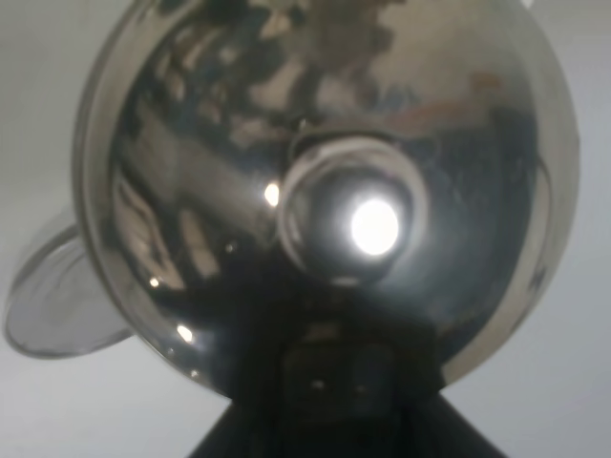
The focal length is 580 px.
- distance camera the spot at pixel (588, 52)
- 31.5 centimeters.
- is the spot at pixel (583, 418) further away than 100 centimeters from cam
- No.
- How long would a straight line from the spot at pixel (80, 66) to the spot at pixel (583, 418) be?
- 45.6 centimeters.
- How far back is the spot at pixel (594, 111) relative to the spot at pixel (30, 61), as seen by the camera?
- 13.2 centimeters.
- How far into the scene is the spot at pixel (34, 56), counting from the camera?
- 19.5 centimeters.
